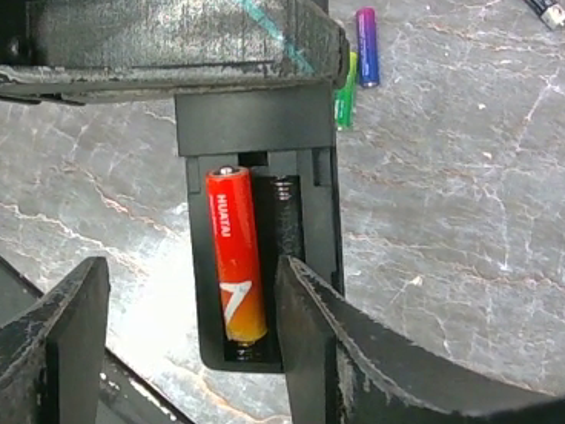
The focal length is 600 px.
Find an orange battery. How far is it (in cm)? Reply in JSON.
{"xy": [227, 185], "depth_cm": 13.8}
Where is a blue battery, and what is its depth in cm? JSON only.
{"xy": [364, 16], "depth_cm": 32.4}
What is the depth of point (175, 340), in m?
0.316
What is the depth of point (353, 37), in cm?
33.1
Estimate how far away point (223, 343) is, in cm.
14.9
